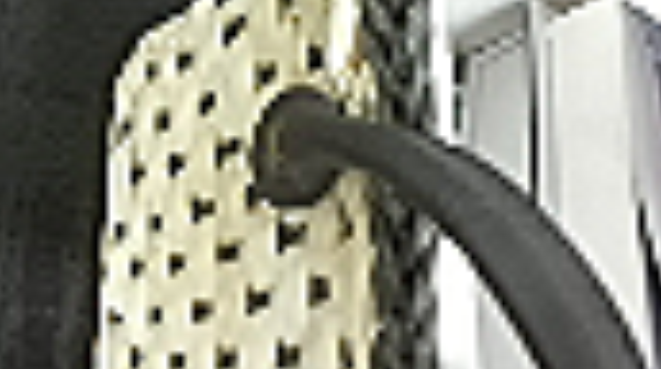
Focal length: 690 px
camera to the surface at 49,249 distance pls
0.439 meters

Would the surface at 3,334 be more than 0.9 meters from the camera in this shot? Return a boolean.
False

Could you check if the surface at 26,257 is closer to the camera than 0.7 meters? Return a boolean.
True

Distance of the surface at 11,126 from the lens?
0.429 meters

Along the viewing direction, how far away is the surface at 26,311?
0.431 meters

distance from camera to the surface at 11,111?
0.429 meters

